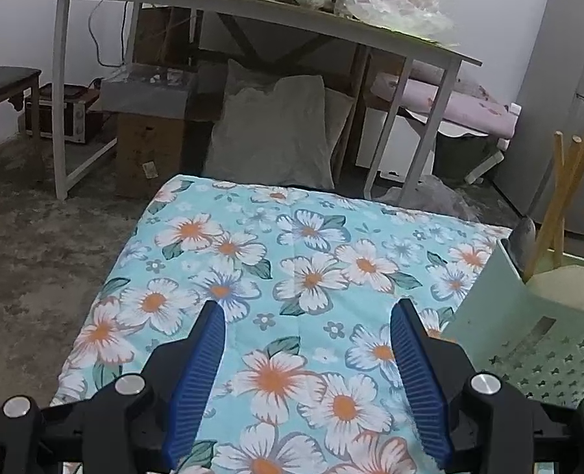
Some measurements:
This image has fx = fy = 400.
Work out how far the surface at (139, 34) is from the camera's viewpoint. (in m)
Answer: 1.52
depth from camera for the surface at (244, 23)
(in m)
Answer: 1.70
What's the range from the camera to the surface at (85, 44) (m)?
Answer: 1.63
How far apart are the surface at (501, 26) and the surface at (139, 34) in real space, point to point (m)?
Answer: 1.94
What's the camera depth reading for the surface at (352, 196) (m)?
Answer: 1.65
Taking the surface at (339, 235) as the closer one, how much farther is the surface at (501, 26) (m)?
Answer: 1.40
